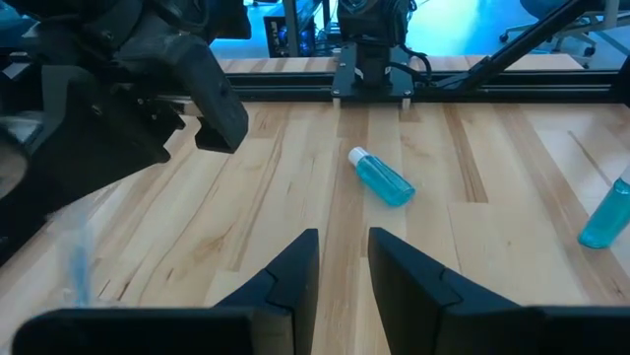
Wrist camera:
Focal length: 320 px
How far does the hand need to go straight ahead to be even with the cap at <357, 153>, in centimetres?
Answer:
27.2 cm
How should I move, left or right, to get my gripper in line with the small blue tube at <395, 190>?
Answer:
right
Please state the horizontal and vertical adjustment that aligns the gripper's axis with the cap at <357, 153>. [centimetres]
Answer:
right 3.7 cm and down 4.4 cm
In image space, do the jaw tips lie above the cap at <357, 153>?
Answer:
no
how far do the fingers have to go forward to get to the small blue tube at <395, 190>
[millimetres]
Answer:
215 mm
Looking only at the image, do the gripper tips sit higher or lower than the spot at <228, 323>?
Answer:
higher
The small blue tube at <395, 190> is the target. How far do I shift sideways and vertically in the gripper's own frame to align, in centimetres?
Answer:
right 7.1 cm and down 6.9 cm
